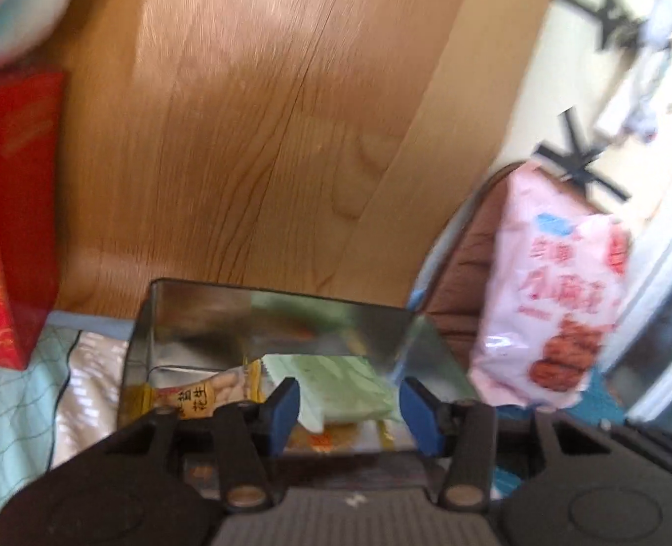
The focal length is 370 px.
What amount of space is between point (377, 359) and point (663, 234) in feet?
1.855

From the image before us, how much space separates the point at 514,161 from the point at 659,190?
371 mm

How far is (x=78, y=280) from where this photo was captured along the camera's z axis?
28.2 cm

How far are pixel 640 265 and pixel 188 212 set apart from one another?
0.679 m

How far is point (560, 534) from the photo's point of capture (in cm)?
4.0

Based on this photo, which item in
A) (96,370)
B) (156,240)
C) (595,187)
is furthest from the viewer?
(595,187)

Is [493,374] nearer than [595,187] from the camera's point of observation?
Yes

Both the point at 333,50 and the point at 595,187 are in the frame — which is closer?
the point at 333,50

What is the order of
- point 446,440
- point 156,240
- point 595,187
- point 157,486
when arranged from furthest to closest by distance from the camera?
point 595,187 > point 156,240 > point 446,440 > point 157,486

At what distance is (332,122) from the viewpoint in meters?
0.268

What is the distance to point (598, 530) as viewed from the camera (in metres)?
0.037

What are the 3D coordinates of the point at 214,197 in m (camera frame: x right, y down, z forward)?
(-0.101, -0.064, 0.289)

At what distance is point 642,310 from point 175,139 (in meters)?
0.725

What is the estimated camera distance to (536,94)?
300 millimetres

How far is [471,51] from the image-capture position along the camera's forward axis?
0.247 meters

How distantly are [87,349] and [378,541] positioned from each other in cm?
27.9

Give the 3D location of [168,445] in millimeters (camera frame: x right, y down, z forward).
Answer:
(-40, 39, 72)

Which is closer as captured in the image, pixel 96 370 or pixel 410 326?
pixel 96 370

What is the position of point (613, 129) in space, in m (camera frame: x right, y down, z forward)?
(0.306, -0.170, 0.302)

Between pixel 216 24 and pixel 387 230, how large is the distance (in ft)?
0.787

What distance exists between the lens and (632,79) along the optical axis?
26.8 centimetres

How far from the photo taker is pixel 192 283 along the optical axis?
0.229 meters

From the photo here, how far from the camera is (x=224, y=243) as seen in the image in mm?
320
